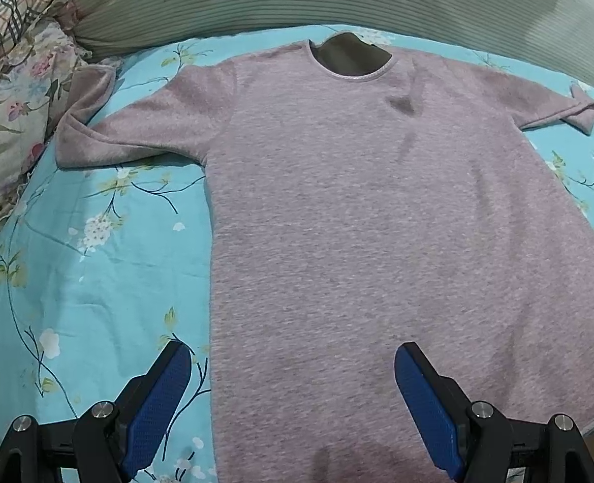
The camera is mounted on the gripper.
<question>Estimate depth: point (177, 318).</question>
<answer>25.7 centimetres</answer>
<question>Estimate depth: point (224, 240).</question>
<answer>28.5 centimetres</answer>
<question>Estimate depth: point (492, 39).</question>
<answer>47.2 centimetres</answer>
